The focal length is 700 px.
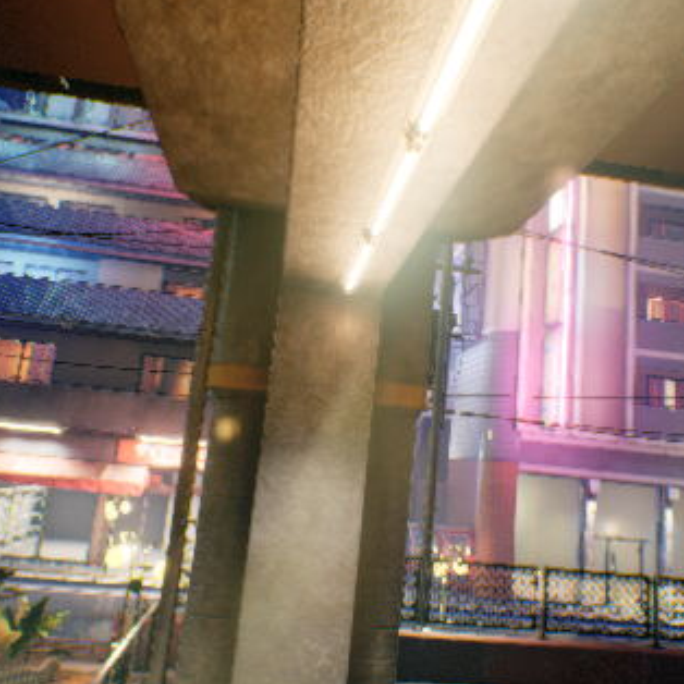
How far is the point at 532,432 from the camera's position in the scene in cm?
2382

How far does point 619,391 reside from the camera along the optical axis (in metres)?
24.5

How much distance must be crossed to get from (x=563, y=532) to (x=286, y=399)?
24.8 metres

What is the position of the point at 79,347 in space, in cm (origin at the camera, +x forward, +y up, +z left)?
(2341, -15, 860)

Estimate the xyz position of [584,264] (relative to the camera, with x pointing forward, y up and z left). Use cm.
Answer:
(2520, 287, -898)

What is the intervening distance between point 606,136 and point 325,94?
2899mm

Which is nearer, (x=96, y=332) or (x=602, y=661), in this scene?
(x=602, y=661)

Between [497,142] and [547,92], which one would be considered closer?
[547,92]

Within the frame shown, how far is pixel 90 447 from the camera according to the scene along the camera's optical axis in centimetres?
2270

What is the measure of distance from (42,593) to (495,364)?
1557 cm

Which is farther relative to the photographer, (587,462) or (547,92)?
(587,462)

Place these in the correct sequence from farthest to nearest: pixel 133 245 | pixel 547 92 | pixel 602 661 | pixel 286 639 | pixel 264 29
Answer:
pixel 133 245 > pixel 602 661 > pixel 286 639 > pixel 547 92 > pixel 264 29

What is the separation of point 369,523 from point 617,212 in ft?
65.3

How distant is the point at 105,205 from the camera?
2844 centimetres

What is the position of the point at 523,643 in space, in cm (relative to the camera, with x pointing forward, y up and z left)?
(1259, -542, -331)

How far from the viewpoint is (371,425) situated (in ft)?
34.2

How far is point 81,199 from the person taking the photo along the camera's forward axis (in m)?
28.3

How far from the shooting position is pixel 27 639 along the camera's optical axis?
10.6m

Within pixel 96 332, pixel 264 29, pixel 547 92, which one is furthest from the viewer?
pixel 96 332

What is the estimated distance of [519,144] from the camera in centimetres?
666

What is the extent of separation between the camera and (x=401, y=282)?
1079 centimetres

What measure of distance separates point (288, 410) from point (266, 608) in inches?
105

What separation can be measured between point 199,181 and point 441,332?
6.89 m
